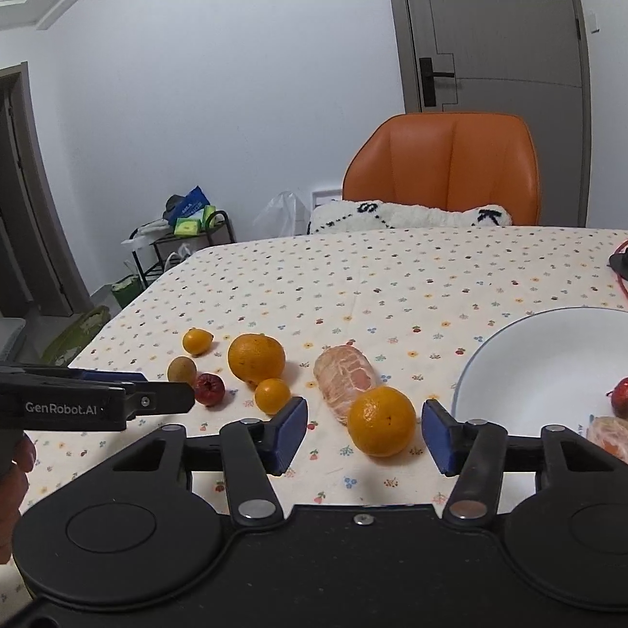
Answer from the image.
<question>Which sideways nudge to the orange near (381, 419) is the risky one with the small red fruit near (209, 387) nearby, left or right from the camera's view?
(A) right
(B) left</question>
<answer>B</answer>
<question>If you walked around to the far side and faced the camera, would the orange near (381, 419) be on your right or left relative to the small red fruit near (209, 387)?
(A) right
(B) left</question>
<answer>B</answer>
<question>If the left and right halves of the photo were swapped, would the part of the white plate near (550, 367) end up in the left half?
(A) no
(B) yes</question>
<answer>B</answer>
